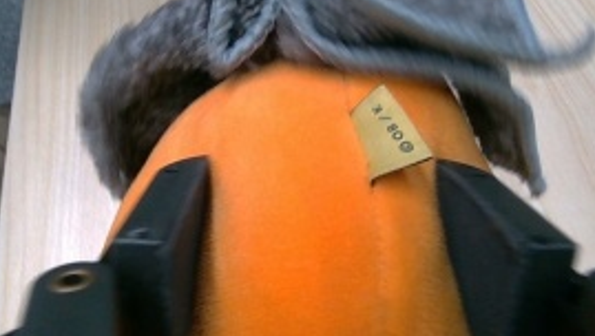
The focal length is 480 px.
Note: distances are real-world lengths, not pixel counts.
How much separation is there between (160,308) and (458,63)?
0.08 m

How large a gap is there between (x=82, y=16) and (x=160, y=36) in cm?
17.7

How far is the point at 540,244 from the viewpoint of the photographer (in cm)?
6.9

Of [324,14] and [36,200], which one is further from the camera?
[36,200]

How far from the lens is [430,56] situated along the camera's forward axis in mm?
111

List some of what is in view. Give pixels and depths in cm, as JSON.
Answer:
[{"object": "small gold tag", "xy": [390, 129], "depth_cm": 9.2}, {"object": "plush", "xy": [312, 259], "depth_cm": 7.8}]

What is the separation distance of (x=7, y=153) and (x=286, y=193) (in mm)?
190

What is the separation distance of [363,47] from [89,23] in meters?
0.22

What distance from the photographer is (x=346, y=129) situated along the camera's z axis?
3.61 inches

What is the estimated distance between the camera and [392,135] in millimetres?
91

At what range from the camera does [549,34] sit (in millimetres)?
271

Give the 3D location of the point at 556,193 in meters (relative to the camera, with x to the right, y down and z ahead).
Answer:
(0.113, 0.011, 0.217)

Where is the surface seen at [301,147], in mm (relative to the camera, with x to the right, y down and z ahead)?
(1, -4, 89)

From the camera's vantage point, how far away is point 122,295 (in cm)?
6.7

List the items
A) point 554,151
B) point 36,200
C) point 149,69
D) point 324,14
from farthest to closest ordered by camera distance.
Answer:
point 554,151 → point 36,200 → point 149,69 → point 324,14

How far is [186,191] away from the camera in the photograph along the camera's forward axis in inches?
3.14

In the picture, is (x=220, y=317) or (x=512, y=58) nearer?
(x=220, y=317)

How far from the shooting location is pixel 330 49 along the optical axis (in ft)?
0.32
